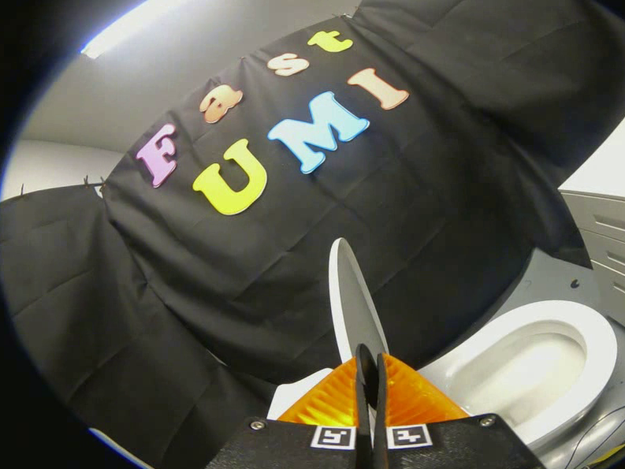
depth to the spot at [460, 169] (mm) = 1007
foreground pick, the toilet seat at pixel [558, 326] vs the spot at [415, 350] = toilet seat at pixel [558, 326]
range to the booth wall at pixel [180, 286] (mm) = 1005
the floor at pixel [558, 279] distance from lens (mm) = 749
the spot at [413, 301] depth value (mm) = 973
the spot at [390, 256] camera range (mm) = 990
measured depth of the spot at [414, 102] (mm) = 1035
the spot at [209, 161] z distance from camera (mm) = 1064
